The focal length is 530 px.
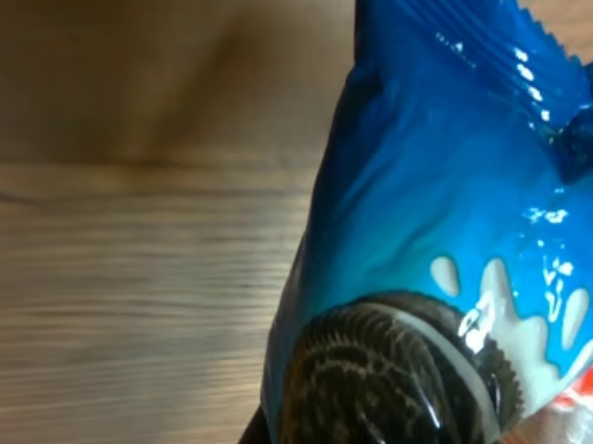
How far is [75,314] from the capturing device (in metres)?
0.192

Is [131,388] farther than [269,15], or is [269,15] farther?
[131,388]

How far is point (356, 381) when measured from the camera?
0.197 feet

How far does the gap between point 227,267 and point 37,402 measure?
0.309 ft

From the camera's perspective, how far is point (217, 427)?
0.736ft

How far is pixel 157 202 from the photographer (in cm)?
17.4

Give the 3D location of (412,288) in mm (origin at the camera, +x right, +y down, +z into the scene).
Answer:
(15, 8, 65)

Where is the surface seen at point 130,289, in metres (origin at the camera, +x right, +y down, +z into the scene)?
(-0.057, 0.024, 0.189)

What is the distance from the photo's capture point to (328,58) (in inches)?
6.14

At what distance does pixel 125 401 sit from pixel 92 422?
0.017 m

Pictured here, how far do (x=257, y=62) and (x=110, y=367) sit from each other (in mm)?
126

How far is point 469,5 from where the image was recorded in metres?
0.077

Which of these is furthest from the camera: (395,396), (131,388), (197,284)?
(131,388)

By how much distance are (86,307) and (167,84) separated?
8.5 centimetres

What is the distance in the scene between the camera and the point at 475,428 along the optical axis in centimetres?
6.0

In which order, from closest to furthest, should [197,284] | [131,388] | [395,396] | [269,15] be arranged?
[395,396] < [269,15] < [197,284] < [131,388]

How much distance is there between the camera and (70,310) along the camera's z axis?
0.626 ft

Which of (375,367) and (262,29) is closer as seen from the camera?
(375,367)

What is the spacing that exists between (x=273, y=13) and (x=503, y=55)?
0.088 meters

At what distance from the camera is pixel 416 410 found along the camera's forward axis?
0.059 m

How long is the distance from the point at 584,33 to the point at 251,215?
12.2 cm

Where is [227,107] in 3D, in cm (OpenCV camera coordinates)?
(-2.0, -3.4, 16.1)

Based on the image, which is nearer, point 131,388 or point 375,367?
point 375,367
